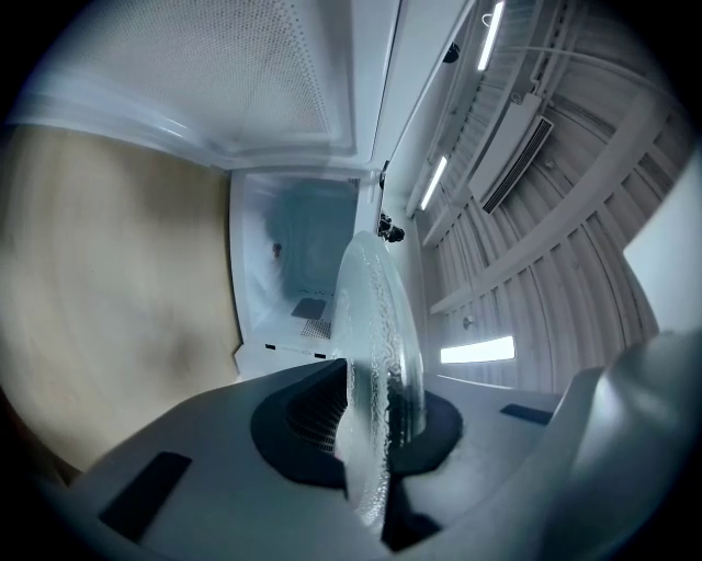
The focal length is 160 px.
If I'm looking through this camera, how far away is point <472, 301>?
About 7.9 feet.
Could you work out the distance between point <442, 322> and point <208, 254>?
It comes to 12.0 feet.
Depth check: is point <442, 322> in front of point <416, 212> from the camera's point of view?
Yes
Which one is more distant from the lens: point <208, 254> or point <392, 245>?
Point <392, 245>, it's more distant.
